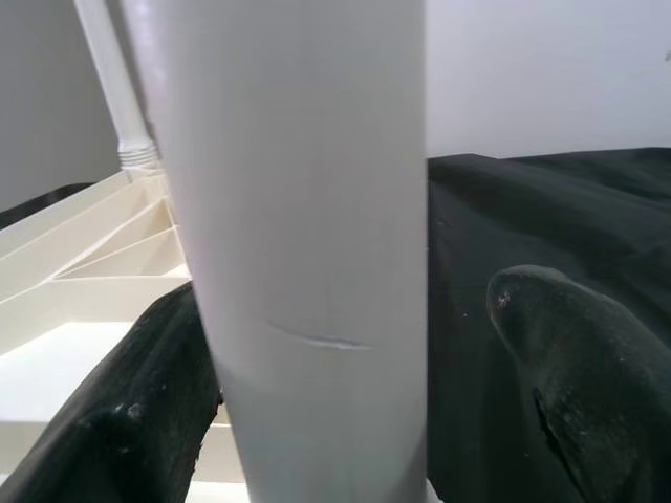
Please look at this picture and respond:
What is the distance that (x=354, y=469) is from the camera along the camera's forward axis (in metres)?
0.07

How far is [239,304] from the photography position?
0.200 ft

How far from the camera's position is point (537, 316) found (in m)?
0.08

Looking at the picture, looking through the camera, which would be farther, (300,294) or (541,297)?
(541,297)

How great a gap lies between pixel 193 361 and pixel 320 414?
0.074ft

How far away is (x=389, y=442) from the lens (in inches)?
2.68

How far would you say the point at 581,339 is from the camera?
0.07 meters

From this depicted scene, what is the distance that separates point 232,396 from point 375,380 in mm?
25

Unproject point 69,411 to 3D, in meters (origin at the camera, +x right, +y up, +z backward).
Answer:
(-0.039, -0.024, -0.062)

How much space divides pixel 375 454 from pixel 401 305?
26 millimetres

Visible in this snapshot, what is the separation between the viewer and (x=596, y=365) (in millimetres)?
65

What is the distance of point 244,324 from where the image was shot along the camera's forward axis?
6.2cm

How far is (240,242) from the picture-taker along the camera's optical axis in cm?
5.8

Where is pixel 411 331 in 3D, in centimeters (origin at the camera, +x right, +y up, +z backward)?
(1.2, -1.3, -6.5)

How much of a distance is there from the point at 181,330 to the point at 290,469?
0.03 metres

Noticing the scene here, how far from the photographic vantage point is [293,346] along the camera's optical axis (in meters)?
0.06

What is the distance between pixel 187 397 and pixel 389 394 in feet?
0.11

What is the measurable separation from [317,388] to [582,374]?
0.140 ft

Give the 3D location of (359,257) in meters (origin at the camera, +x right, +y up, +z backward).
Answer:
(0.003, -0.001, -0.055)
